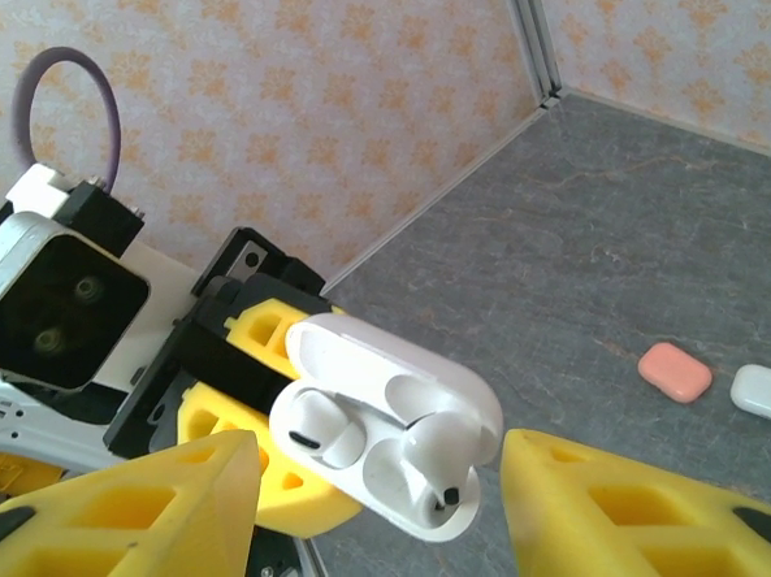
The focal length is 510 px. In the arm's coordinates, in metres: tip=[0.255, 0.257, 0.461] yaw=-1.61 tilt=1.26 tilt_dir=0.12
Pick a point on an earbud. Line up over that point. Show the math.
Earbud: at (323, 428)
Where the gripper would land: (441, 505)
Error right in the picture ≈ -0.026 m
Error up in the picture ≈ 0.018 m
Picture right, in the arm's axes = (cos(yaw), sin(yaw)) = (cos(-1.61), sin(-1.61)) = (-0.039, -0.999)
Picture up, in the arm's axes = (-sin(yaw), cos(yaw)) = (0.999, -0.039)
Move = error right × picture right + error up × picture up = -0.026 × (-0.039, -0.999) + 0.018 × (0.999, -0.039) = (0.019, 0.025) m
New position = tip + move = (0.255, 0.257) + (0.019, 0.025) = (0.274, 0.282) m
Distance to move = √(0.019² + 0.025²) = 0.031 m
Lined up before the move (within 0.02 m)? 0.031 ≥ 0.02, so no
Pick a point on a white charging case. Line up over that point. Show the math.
White charging case: at (386, 381)
Where the gripper would land: (441, 505)
Error right in the picture ≈ -0.005 m
Error up in the picture ≈ 0.024 m
Picture right, in the arm's axes = (cos(yaw), sin(yaw)) = (cos(-1.61), sin(-1.61)) = (-0.039, -0.999)
Picture up, in the arm's axes = (-sin(yaw), cos(yaw)) = (0.999, -0.039)
Move = error right × picture right + error up × picture up = -0.005 × (-0.039, -0.999) + 0.024 × (0.999, -0.039) = (0.024, 0.004) m
New position = tip + move = (0.255, 0.257) + (0.024, 0.004) = (0.279, 0.261) m
Distance to move = √(0.024² + 0.004²) = 0.024 m
Lined up before the move (within 0.02 m)? 0.024 ≥ 0.02, so no
